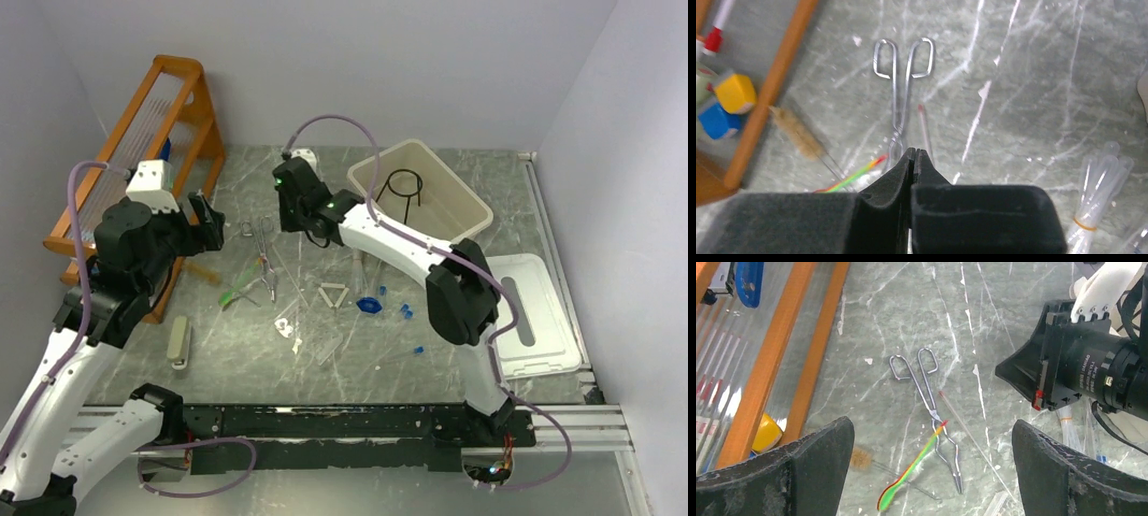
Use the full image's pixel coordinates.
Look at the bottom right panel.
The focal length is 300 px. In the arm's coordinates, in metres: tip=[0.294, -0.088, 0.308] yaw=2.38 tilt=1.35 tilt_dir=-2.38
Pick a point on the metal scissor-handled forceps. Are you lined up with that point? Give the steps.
Metal scissor-handled forceps: at (932, 407)
Where the gripper would land if lowered straight down: (890, 494)
Offset right in the picture: about 0.053 m
Offset up in the picture: about 0.132 m
Picture right, in the arm's axes = (cos(yaw), sin(yaw)) = (cos(2.38), sin(2.38)) = (-0.724, 0.690)
Picture up, in the arm's axes = (-sin(yaw), cos(yaw)) = (-0.690, -0.724)
Move = offset right * picture right + offset up * picture up = 0.053 * (-0.724, 0.690) + 0.132 * (-0.690, -0.724) = (-0.129, -0.059) m
Target = tip + move = (0.294, -0.088) + (-0.129, -0.059) = (0.165, -0.147) m
Length of the move = sqrt((-0.129)^2 + (-0.059)^2) = 0.142 m
Lined up (within 0.02 m)? 0.142 >= 0.02, so no
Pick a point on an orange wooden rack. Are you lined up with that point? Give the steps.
Orange wooden rack: at (774, 351)
Where the gripper would land if lowered straight down: (890, 494)
Offset right in the picture: about -0.133 m
Offset up in the picture: about 0.109 m
Picture right, in the arm's axes = (cos(yaw), sin(yaw)) = (cos(2.38), sin(2.38)) = (-0.724, 0.690)
Picture up, in the arm's axes = (-sin(yaw), cos(yaw)) = (-0.690, -0.724)
Move = offset right * picture right + offset up * picture up = -0.133 * (-0.724, 0.690) + 0.109 * (-0.690, -0.724) = (0.021, -0.171) m
Target = tip + move = (0.294, -0.088) + (0.021, -0.171) = (0.315, -0.259) m
Length of the move = sqrt(0.021^2 + (-0.171)^2) = 0.172 m
Lined up (within 0.02 m)? 0.172 >= 0.02, so no
